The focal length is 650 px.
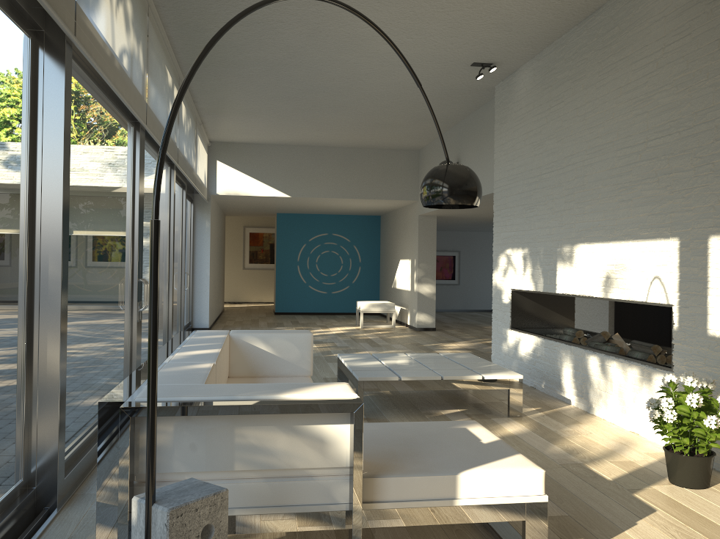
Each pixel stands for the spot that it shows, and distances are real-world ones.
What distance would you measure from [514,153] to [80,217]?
4.41 metres

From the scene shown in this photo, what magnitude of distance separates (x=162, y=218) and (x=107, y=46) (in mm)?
2736

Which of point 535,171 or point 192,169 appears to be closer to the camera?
point 535,171

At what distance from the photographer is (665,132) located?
159 inches

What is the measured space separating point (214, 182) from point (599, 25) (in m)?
6.97

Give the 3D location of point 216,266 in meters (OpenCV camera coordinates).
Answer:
(-2.66, -0.06, 12.02)

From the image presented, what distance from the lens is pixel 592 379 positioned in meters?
4.91

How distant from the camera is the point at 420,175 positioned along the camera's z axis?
10832mm

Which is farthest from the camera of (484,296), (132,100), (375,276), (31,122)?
(484,296)

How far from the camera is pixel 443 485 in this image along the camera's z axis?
230cm

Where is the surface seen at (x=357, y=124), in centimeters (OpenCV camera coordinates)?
(-3, -201, 899)

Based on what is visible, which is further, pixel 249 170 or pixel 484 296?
pixel 484 296

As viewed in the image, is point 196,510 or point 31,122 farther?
point 31,122

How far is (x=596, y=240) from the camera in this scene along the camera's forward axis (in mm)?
4873

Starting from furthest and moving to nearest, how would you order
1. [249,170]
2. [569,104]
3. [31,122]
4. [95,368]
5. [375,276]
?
[375,276] > [249,170] > [569,104] > [95,368] > [31,122]

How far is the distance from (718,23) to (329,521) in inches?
131

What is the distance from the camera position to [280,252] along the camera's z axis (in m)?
14.0

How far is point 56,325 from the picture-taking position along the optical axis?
112 inches

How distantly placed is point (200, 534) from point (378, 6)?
419 centimetres

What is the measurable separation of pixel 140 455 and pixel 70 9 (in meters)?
1.95

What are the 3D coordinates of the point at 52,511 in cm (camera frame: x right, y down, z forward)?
(-134, 106, 286)

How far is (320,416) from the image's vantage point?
2.22m

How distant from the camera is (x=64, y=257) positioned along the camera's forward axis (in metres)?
2.90
